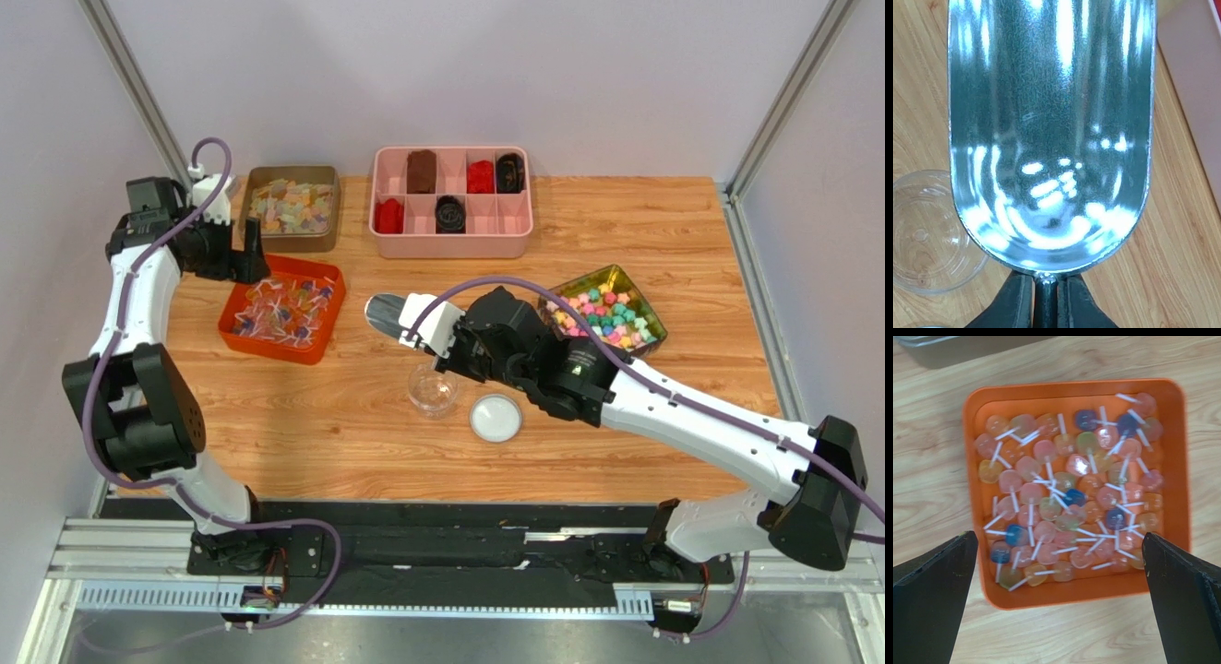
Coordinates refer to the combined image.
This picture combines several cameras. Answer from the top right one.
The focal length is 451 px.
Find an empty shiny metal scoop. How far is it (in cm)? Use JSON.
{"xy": [1052, 113], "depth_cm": 11.1}
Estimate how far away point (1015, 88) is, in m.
0.110
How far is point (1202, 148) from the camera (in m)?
0.465
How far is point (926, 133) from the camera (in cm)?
35.6
